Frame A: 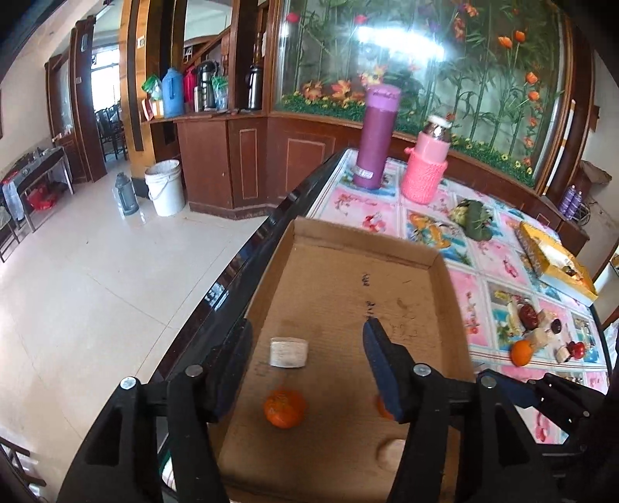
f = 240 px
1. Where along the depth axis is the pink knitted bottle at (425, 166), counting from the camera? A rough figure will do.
0.40 m
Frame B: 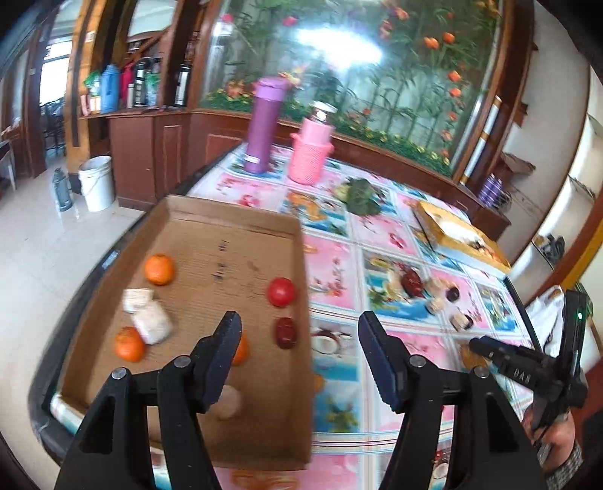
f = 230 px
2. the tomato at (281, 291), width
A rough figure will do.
0.03 m
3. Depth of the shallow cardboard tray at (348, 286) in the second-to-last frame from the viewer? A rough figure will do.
0.27 m
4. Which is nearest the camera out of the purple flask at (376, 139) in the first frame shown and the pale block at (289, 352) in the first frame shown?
the pale block
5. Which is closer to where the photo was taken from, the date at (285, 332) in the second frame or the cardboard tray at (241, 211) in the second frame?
the date
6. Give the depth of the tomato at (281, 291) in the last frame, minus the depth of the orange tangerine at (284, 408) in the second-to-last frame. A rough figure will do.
0.09 m
